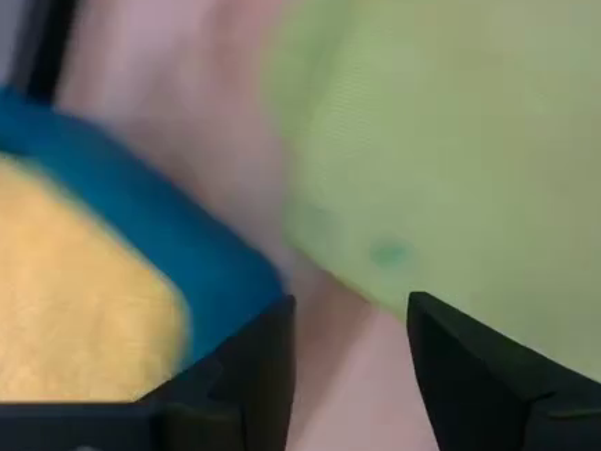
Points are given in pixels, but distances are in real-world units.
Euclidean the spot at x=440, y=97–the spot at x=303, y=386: 12.8 centimetres
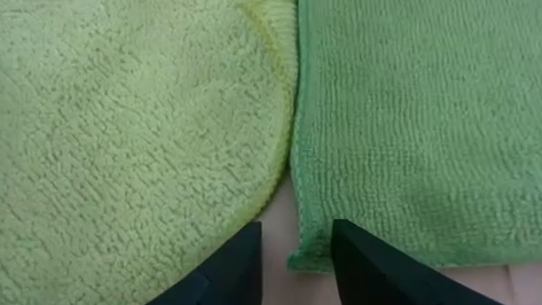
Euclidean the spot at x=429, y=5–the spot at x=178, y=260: 13.0 centimetres
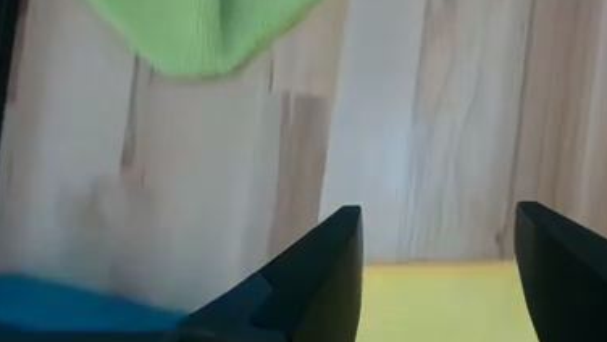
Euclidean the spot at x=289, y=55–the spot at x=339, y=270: 22.8 centimetres
